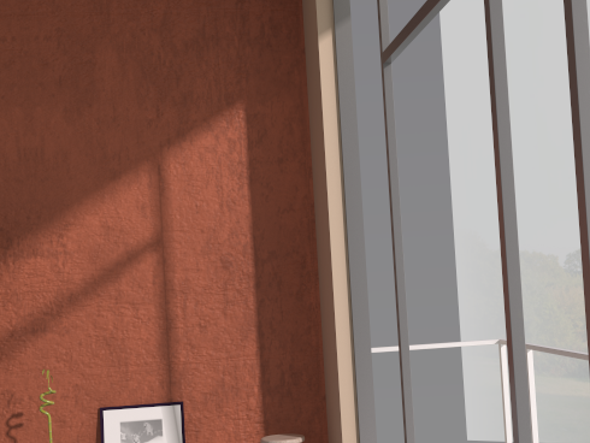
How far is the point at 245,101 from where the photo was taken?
6131mm

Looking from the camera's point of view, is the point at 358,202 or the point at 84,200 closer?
the point at 358,202

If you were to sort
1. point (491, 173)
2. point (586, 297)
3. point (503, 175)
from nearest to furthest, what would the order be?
point (586, 297) → point (503, 175) → point (491, 173)

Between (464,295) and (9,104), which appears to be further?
(464,295)

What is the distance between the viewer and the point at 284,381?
6.06m

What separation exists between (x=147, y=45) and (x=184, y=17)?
267 mm

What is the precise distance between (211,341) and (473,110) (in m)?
18.2

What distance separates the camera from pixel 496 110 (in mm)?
2880

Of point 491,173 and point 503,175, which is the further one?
point 491,173

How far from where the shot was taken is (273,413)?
604 cm

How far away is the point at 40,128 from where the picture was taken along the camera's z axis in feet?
19.7

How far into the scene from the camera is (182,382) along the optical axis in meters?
6.00

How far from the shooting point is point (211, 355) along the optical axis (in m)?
6.03

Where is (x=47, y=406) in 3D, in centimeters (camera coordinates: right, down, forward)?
(-136, 102, 592)

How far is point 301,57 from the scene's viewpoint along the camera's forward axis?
20.3 ft

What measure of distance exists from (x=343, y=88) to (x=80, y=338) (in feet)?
6.61

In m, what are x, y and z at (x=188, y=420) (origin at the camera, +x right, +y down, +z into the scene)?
(-0.60, 1.12, 5.99)

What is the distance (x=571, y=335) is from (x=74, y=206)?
17.8m

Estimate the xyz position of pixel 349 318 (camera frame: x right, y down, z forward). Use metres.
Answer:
(0.29, 0.50, 5.54)

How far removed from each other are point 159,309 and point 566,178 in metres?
17.5

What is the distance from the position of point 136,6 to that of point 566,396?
1805 cm

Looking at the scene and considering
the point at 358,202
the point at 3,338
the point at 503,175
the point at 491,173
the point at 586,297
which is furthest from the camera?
the point at 491,173

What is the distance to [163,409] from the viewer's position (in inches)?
235
